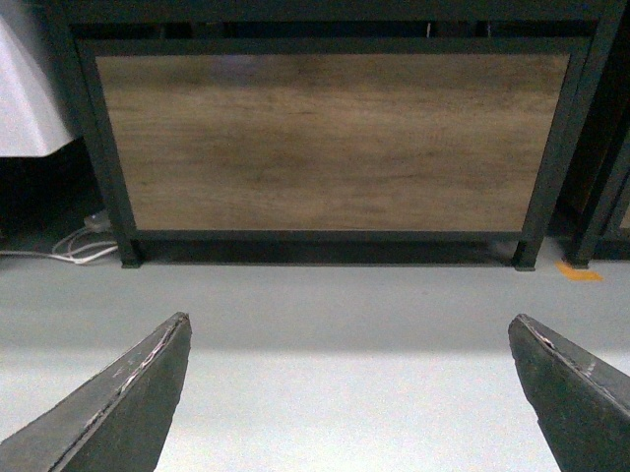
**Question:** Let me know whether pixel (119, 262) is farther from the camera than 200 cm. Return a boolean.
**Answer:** False

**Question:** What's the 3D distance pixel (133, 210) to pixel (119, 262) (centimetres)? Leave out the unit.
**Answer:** 19.9

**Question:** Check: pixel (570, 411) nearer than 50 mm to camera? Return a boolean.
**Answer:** False

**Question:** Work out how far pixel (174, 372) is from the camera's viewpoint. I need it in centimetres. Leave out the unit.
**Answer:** 8.9

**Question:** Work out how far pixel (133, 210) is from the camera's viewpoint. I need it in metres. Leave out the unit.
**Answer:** 0.942

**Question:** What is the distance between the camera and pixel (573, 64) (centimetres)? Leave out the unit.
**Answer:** 75.7

